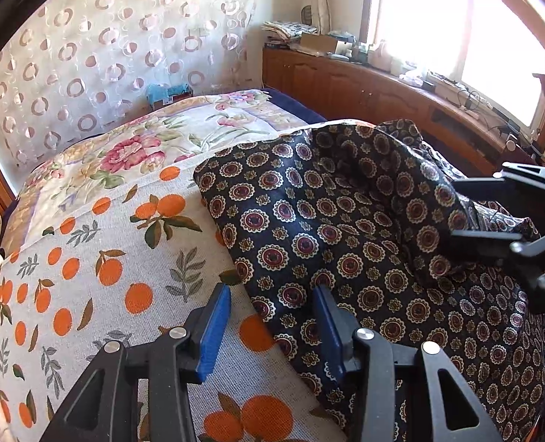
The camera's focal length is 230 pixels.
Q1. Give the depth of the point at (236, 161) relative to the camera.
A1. The point at (236, 161) appears at a camera distance of 0.151 m.

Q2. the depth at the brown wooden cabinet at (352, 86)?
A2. The range from the camera to the brown wooden cabinet at (352, 86) is 1.166 m.

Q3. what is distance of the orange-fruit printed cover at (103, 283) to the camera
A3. Measured from the camera, the orange-fruit printed cover at (103, 283) is 0.118 m away.

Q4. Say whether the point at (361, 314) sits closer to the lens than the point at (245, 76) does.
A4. Yes

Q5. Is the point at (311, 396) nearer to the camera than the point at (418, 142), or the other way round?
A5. Out of the point at (418, 142) and the point at (311, 396), closest to the camera is the point at (311, 396).

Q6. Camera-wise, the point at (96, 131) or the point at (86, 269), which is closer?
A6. Between the point at (86, 269) and the point at (96, 131), the nearer to the camera turns out to be the point at (86, 269).

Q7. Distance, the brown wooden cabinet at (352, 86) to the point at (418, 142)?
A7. The estimated distance from the point at (418, 142) to the brown wooden cabinet at (352, 86) is 1.244 m.

